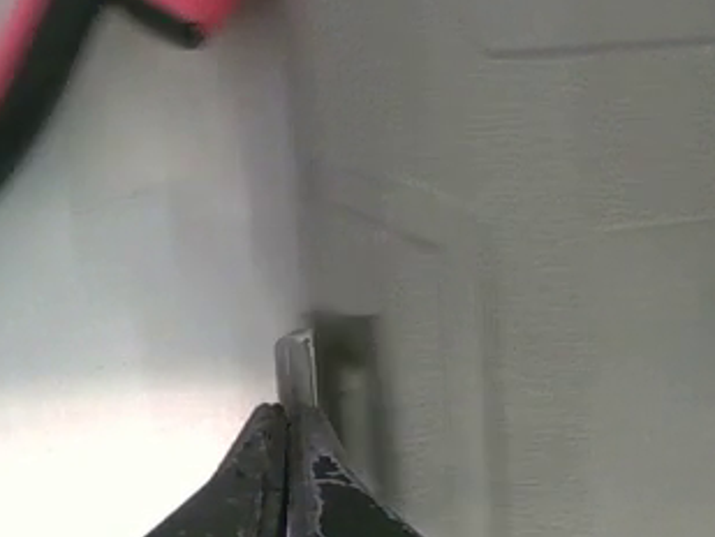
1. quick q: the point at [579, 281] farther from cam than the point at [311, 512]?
yes
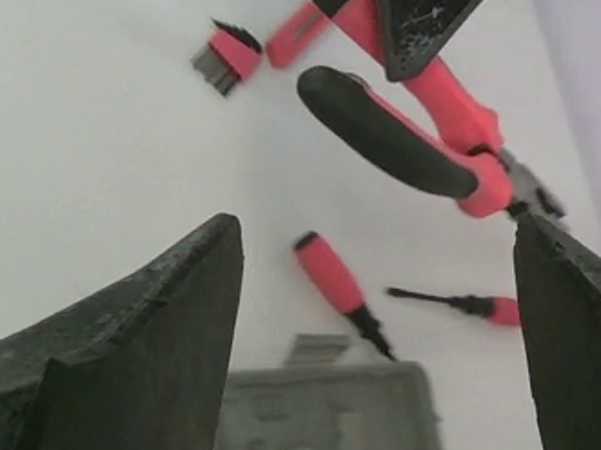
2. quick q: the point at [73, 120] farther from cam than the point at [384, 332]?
no
